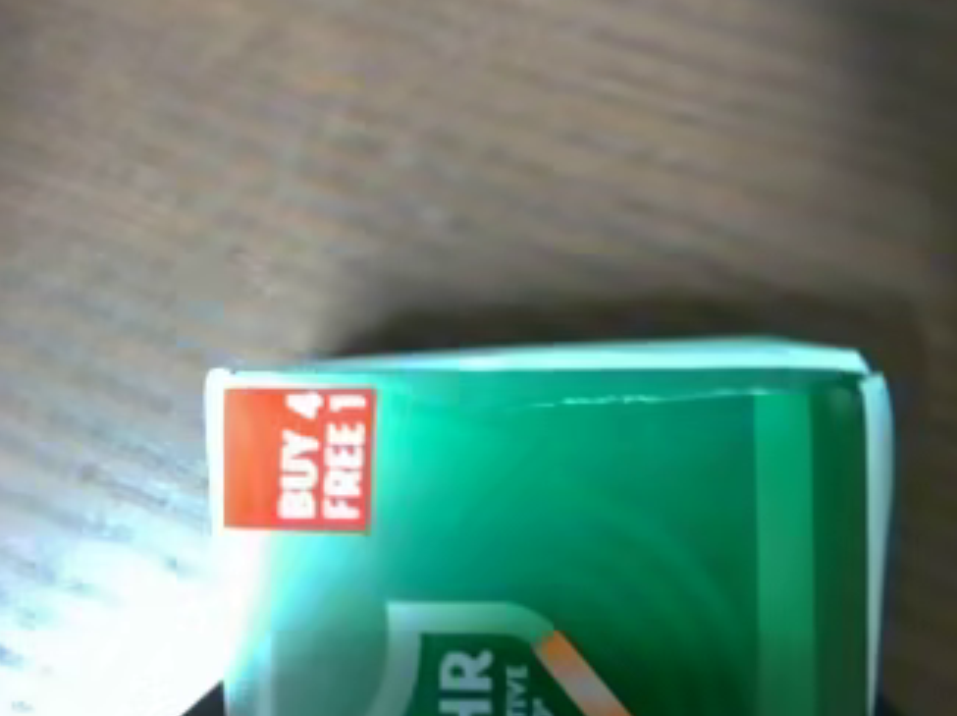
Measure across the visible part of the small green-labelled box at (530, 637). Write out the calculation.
Actual size ≈ 4.7 cm
Edges: (242, 637), (876, 637)
Size in the image = 876 - 242 = 634 px
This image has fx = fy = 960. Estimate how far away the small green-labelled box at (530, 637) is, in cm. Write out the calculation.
Distance from the camera = focal length * actual size / size in the image = 960 * 4.7 / 634 = 7.1 cm
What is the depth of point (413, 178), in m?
0.103
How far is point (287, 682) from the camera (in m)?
0.071
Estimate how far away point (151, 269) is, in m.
0.104
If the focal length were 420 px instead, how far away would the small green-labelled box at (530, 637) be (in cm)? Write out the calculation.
Distance from the camera = focal length * actual size / size in the image = 420 * 4.7 / 634 = 3.1 cm
